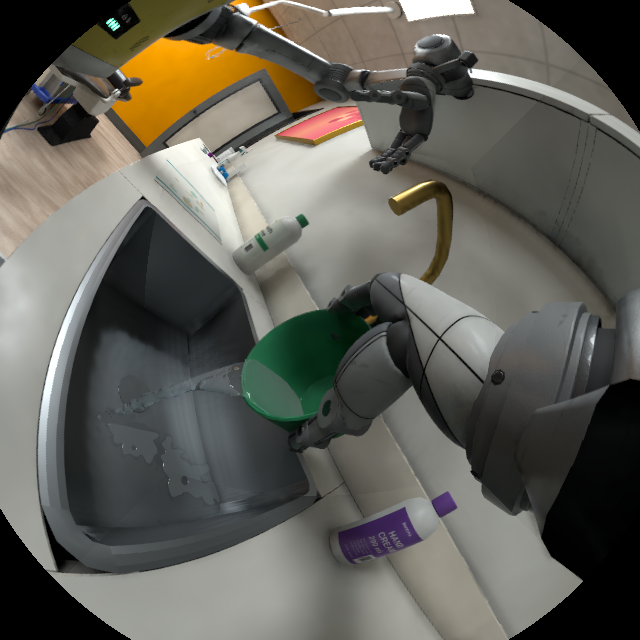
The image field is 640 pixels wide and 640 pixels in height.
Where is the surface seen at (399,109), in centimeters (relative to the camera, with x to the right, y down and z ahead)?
(24.9, -66.0, 44.7)

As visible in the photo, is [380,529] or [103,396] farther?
[103,396]

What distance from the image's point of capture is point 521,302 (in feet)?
0.976

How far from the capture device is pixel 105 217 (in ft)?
0.423

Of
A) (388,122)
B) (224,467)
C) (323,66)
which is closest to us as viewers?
(224,467)

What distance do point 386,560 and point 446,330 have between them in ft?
1.246

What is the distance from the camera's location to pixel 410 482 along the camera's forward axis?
0.244 m

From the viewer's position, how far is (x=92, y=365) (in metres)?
0.174

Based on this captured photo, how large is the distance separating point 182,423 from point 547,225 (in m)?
0.826

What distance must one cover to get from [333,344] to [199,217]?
15.79 inches

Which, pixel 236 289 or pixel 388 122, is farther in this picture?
pixel 388 122

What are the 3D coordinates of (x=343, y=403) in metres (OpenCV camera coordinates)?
(0.011, 0.038, 0.096)

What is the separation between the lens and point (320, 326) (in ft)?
0.733

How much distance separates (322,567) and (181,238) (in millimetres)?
441

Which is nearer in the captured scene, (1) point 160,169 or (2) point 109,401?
(2) point 109,401

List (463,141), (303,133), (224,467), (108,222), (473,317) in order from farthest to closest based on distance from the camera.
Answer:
(303,133) > (463,141) > (224,467) > (108,222) > (473,317)

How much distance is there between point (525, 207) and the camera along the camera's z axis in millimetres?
325

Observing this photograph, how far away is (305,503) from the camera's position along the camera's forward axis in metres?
0.172

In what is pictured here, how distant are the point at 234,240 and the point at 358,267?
0.365 m

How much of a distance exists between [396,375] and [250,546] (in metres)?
0.152

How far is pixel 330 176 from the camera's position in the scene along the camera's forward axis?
735 millimetres

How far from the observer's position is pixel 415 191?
7.06 inches

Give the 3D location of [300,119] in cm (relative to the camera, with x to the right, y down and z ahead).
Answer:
(-21.4, -219.8, 175.2)
